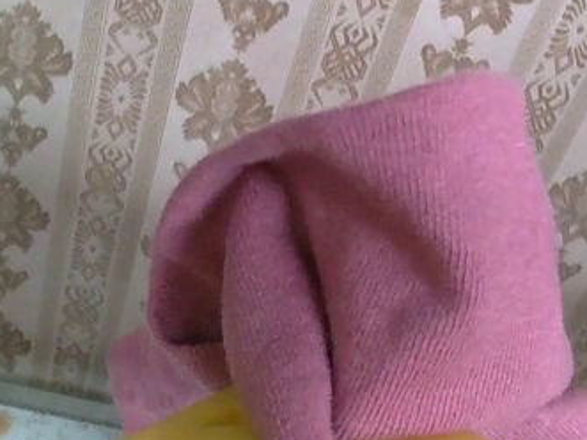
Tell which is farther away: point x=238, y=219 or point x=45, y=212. Point x=45, y=212.
